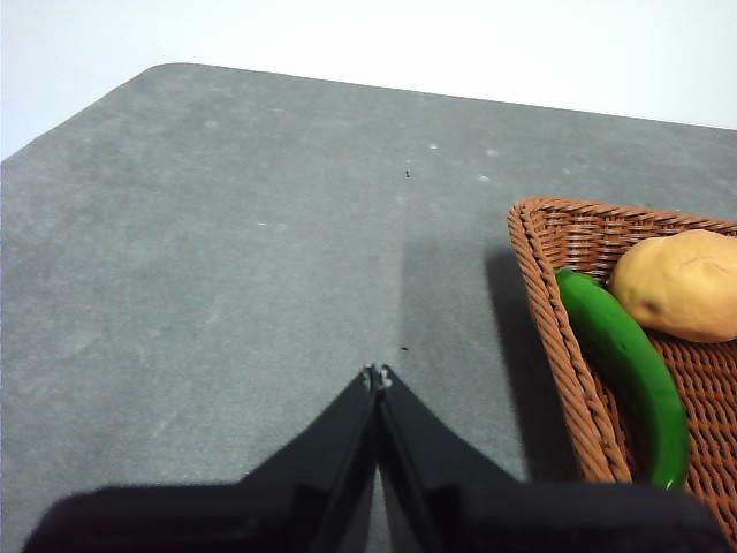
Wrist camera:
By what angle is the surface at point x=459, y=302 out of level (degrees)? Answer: 0
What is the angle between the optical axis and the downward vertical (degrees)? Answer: 54
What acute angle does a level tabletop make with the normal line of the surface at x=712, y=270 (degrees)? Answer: 56
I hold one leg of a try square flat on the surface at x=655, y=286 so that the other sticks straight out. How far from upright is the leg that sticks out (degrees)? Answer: 66
